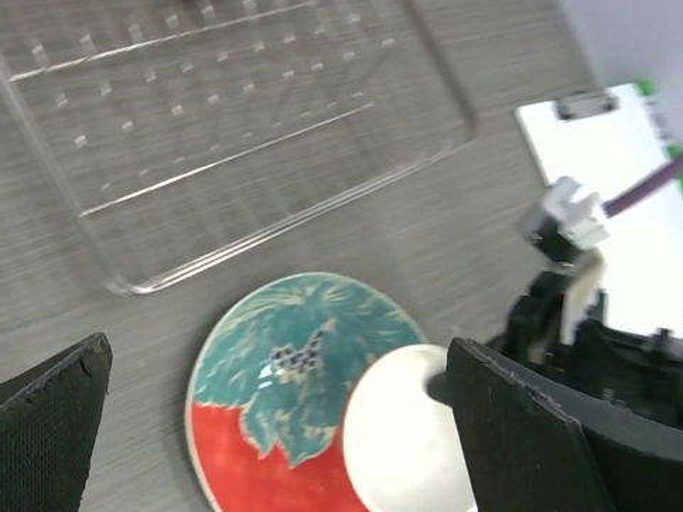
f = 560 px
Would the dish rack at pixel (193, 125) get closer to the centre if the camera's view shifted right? no
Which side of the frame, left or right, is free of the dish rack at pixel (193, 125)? right
